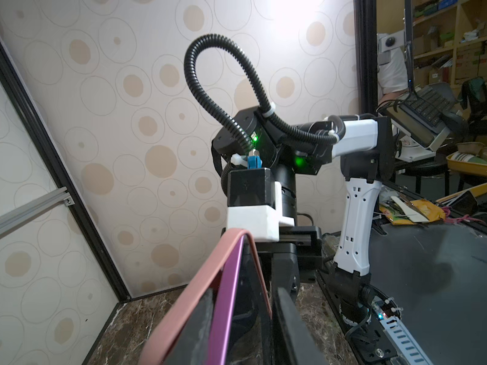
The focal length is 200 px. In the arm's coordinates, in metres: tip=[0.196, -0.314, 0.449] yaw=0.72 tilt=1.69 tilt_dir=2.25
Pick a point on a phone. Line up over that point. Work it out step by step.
Phone: at (232, 284)
Going straight down, the gripper lands at: (242, 300)
Gap right in the image ≈ -0.001 m
Gap up in the image ≈ -0.004 m
Image right, in the arm's axes = (cos(yaw), sin(yaw)) = (cos(0.72), sin(0.72)) = (0.752, 0.659)
Image up, in the arm's axes = (-sin(yaw), cos(yaw)) = (-0.659, 0.752)
Move = gap right × image right + gap up × image up = -0.001 × (0.752, 0.659) + (-0.004) × (-0.659, 0.752) = (0.002, -0.004) m
New position = tip + move = (0.196, -0.314) + (0.002, -0.004) = (0.198, -0.318) m
Length of the move = √(0.002² + (-0.004)²) = 0.004 m
Already lined up (within 0.02 m)? 0.004 < 0.02, so yes
